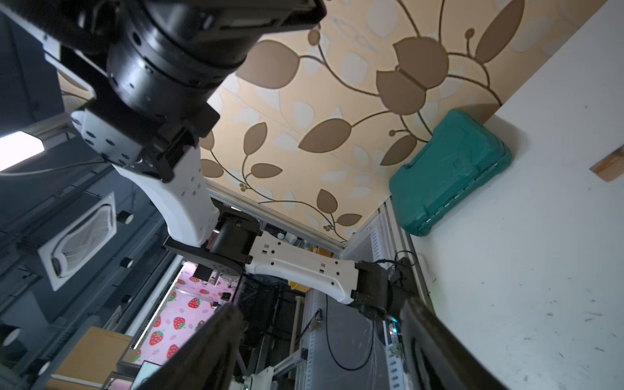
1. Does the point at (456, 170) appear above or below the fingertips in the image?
Above
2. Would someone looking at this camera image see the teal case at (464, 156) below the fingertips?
No
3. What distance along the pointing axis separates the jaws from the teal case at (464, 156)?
Roughly 34.2 cm
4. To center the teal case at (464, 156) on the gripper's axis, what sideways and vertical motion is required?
28.0 cm right, 4.4 cm down
